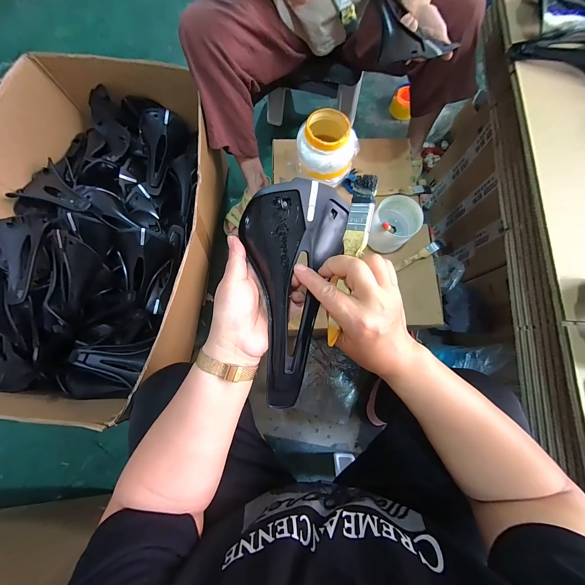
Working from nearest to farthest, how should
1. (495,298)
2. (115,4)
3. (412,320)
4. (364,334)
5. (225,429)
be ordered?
(364,334) → (225,429) → (412,320) → (495,298) → (115,4)

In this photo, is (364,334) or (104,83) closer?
(364,334)

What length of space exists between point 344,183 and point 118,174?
0.582 meters

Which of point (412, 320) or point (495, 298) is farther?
point (495, 298)

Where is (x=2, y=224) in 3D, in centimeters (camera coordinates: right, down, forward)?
(-67.9, -15.9, 60.1)

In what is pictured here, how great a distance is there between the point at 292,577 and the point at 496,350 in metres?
0.609

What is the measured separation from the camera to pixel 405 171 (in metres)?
0.653

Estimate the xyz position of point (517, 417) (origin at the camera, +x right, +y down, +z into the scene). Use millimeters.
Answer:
(288, 161, 328)

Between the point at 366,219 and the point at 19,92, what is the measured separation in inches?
33.60

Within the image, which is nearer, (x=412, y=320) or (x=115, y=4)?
(x=412, y=320)

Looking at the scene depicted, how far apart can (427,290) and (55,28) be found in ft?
5.384

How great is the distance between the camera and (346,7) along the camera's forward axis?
1.245 feet

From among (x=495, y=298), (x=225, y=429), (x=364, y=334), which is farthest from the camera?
(x=495, y=298)

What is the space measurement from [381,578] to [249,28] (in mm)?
888

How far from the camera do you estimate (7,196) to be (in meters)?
0.611

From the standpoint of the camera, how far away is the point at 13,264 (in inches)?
23.27

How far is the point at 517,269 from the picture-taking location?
480 millimetres

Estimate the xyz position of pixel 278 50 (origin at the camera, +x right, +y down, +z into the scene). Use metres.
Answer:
(-0.035, -0.586, 0.621)

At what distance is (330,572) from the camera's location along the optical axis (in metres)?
0.215

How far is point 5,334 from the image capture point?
21.18 inches

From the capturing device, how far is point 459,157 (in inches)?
28.68

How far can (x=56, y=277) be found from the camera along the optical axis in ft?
1.959

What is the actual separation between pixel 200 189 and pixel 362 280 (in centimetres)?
47.1
